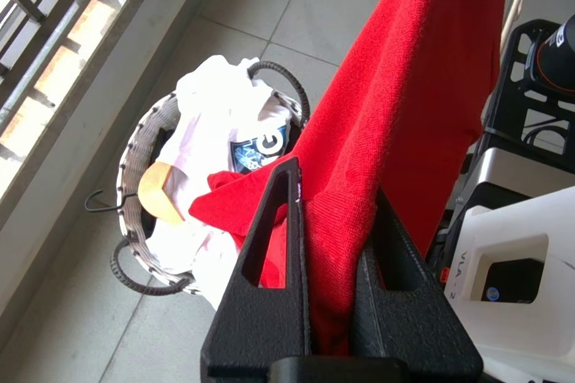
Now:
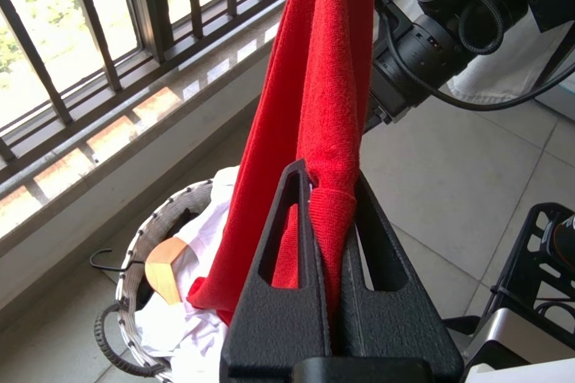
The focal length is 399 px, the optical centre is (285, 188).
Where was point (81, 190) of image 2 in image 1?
[51, 138]
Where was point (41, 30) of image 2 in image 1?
out of view
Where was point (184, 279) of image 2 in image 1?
[180, 198]
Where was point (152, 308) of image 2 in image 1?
[160, 233]
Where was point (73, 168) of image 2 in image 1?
[32, 118]
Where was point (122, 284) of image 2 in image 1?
[124, 219]
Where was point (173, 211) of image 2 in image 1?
[148, 135]
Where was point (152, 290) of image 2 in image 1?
[154, 217]
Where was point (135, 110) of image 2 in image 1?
[70, 36]
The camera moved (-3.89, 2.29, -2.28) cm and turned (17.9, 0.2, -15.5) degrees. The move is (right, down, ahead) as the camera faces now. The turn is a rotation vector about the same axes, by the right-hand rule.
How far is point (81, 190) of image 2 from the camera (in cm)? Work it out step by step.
Match in image 1: (51, 138)
Lens distortion: small
Corrected for the turn = (51, 138) rotated by (-17.9, -0.2, 15.5) degrees = (57, 201)
Parallax in x = 57 − 81 = -24 px
Pixels from centre = 57 − 285 = -228 px
Depth = (focal length × move right − pixels from centre × move ahead) / parallax = (399 × (-3.89) − (-228) × (-2.28)) / (-24) = (-1552.11 − 519.84) / (-24) = -2071.95 / (-24) = 86.3 cm
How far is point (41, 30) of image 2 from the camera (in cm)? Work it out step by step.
Match in image 1: out of view, so can't triangulate
Depth by eye ≈ 73.7 cm
